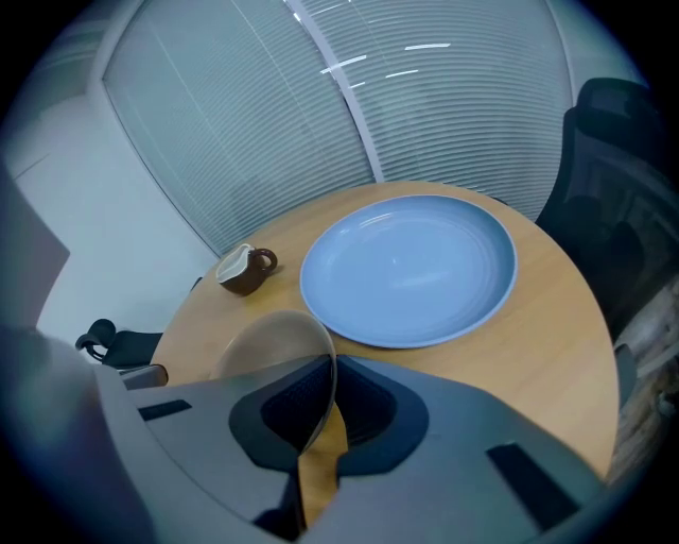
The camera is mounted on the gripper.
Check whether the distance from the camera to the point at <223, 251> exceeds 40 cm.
Yes.
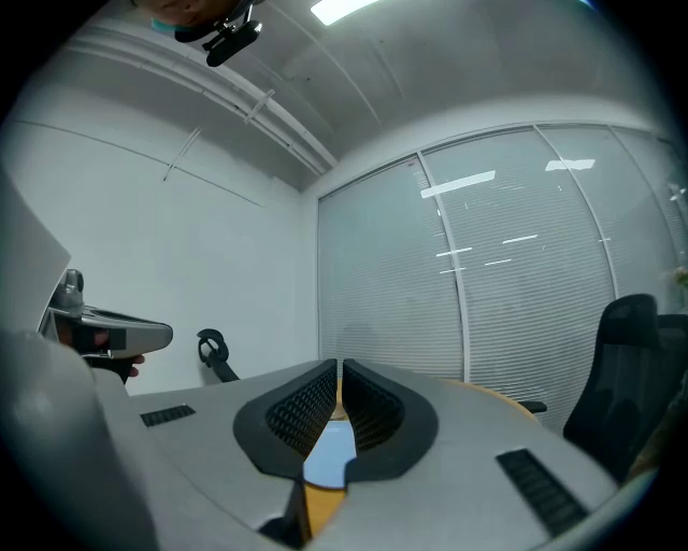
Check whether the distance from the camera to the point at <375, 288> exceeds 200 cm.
No.
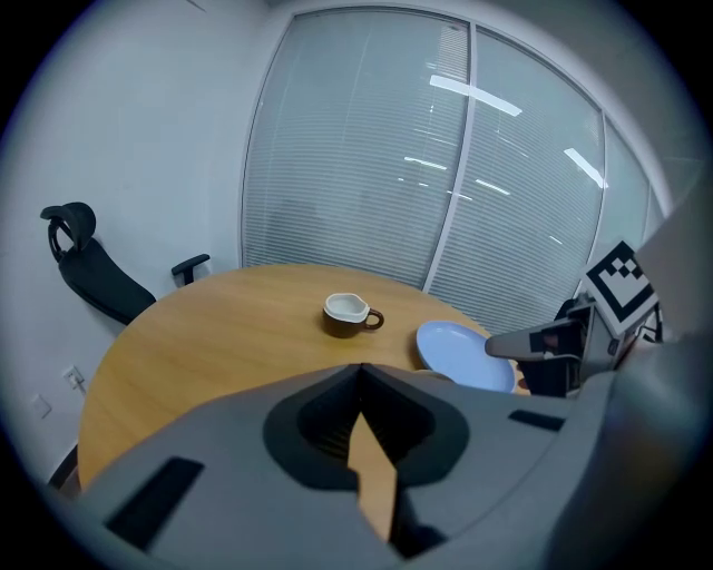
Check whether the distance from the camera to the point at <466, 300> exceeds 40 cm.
Yes.
